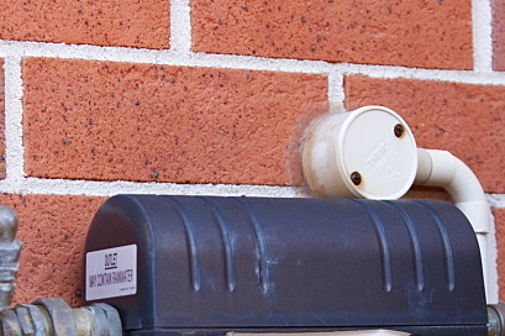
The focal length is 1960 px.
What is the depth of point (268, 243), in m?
1.189
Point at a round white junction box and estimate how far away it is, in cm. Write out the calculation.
Pixel: (359, 155)
Opposite edges: (301, 156), (415, 155)
Span in the image = √((415 - 301)² + (156 - 155)²) = 114 px
Actual span ≈ 7.6 cm
Depth = focal length × actual span / span in the image = 1960 × 7.6 / 114 = 130.7 cm
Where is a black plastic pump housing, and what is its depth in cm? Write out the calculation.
Pixel: (300, 314)
Opposite edges: (89, 299), (485, 329)
Span in the image = √((485 - 89)² + (329 - 299)²) = 397 px
Actual span ≈ 24.3 cm
Depth = focal length × actual span / span in the image = 1960 × 24.3 / 397 = 120.0 cm
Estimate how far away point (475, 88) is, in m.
1.386
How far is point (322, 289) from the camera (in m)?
1.200
